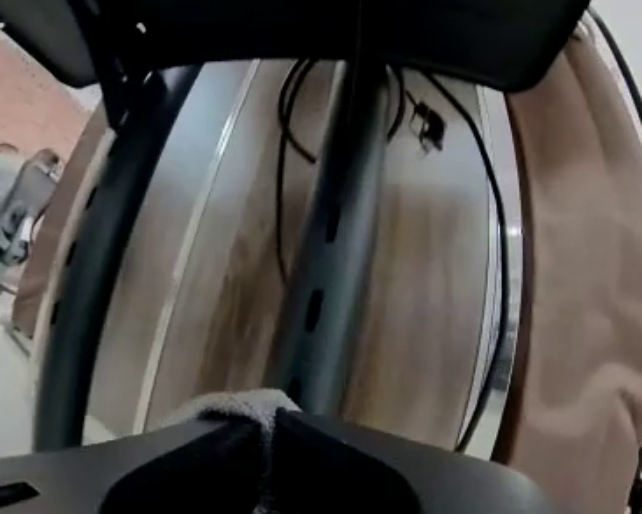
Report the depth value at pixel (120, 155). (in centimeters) 18.2 centimeters
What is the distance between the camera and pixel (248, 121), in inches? 14.5 inches
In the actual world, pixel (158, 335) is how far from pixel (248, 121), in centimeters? 33.4 centimeters
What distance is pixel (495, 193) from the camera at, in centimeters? 25.9 centimeters
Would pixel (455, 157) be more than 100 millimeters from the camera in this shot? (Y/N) Y
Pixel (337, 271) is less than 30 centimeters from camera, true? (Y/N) Y
